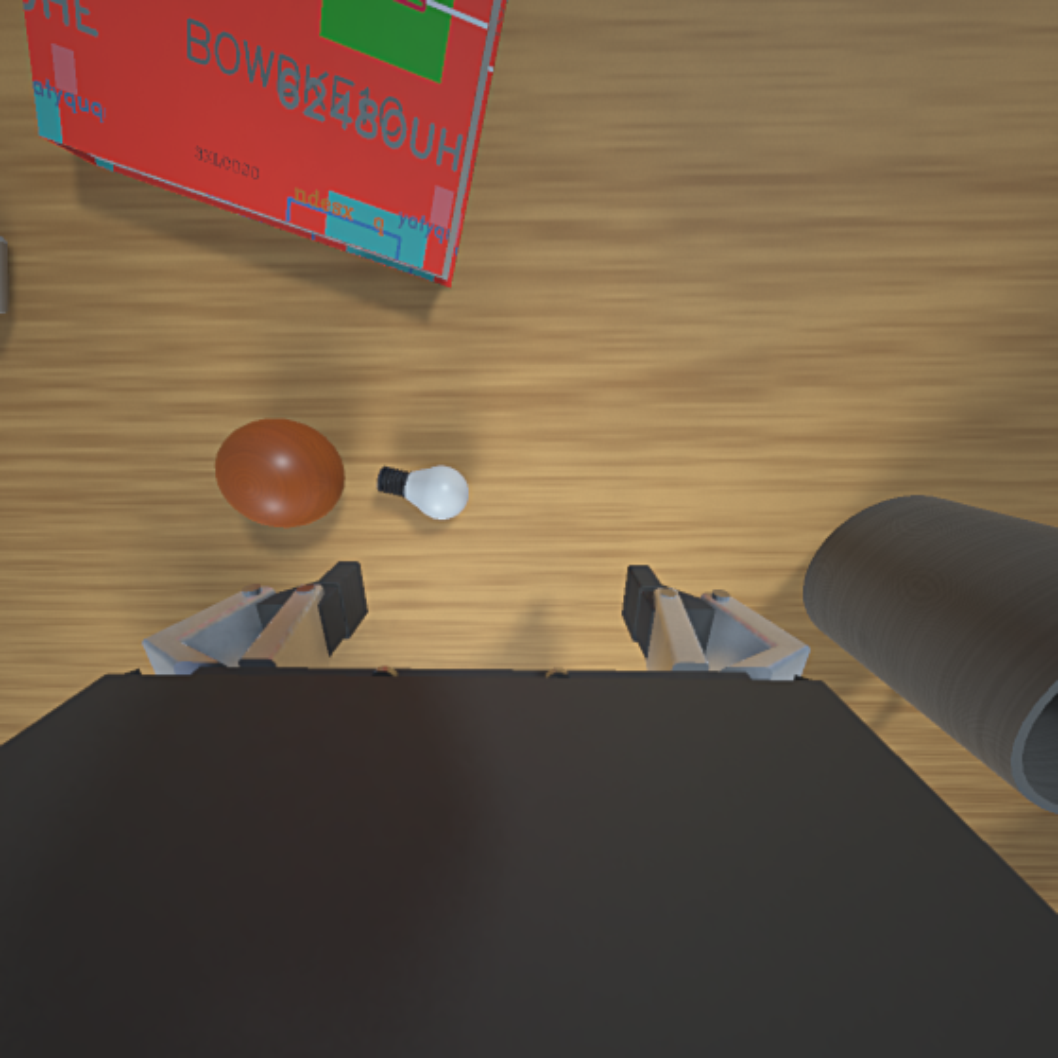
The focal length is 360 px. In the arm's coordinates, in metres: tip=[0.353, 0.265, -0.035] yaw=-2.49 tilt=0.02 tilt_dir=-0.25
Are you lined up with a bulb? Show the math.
Bulb: pixel (427, 490)
Where the gripper would land: (505, 534)
Gap right in the image ≈ -0.029 m
Gap up in the image ≈ 0.027 m
Image right, in the arm's axes = (cos(yaw), sin(yaw)) = (cos(-2.49), sin(-2.49)) = (-0.795, -0.606)
Image up, in the arm's axes = (-sin(yaw), cos(yaw)) = (0.606, -0.795)
Move = gap right · image right + gap up · image up = -0.029 · (-0.795, -0.606) + 0.027 · (0.606, -0.795) = (0.039, -0.004) m
Target = tip + move = (0.353, 0.265) + (0.039, -0.004) = (0.392, 0.261) m
Distance to move = √(0.039² + (-0.004)²) = 0.039 m
Lined up (within 0.02 m)? 0.039 ≥ 0.02, so no
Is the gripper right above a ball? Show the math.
Ball: pixel (280, 473)
Where the gripper would land: (505, 534)
Gap right in the image ≈ -0.076 m
Gap up in the image ≈ 0.037 m
Image right, in the arm's axes = (cos(yaw), sin(yaw)) = (cos(-2.49), sin(-2.49)) = (-0.795, -0.606)
Image up, in the arm's axes = (-sin(yaw), cos(yaw)) = (0.606, -0.795)
Move = gap right · image right + gap up · image up = -0.076 · (-0.795, -0.606) + 0.037 · (0.606, -0.795) = (0.083, 0.017) m
Target = tip + move = (0.353, 0.265) + (0.083, 0.017) = (0.436, 0.282) m
Distance to move = √(0.083² + 0.017²) = 0.085 m
Lined up (within 0.02 m)? 0.085 ≥ 0.02, so no
